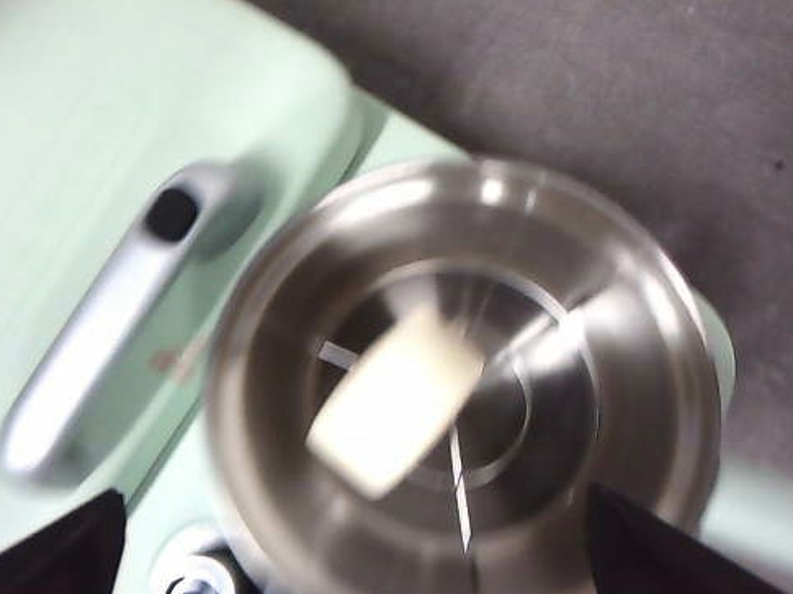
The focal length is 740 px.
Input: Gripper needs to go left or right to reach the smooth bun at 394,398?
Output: Right.
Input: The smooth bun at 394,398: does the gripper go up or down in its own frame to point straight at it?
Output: Down.
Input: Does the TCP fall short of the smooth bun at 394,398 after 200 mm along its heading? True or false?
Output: False.
